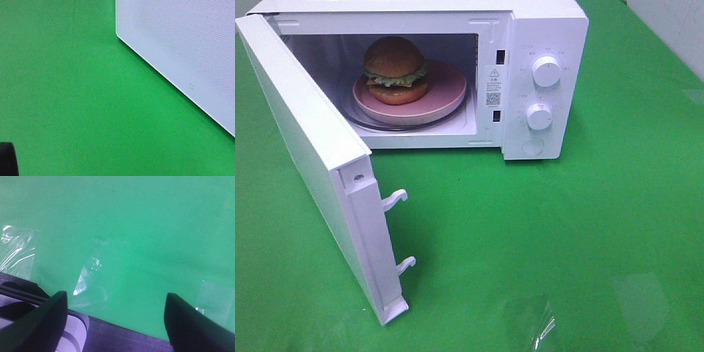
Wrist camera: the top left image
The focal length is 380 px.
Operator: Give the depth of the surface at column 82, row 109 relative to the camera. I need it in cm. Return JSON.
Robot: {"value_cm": 28.5}
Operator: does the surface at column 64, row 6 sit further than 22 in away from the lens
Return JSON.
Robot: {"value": false}
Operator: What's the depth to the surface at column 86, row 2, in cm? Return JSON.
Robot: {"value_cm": 37.4}
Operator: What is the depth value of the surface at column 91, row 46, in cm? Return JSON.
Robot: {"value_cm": 33.2}
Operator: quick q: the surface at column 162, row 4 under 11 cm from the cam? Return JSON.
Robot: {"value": false}
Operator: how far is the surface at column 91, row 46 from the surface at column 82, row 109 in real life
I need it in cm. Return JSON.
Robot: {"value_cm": 6.9}
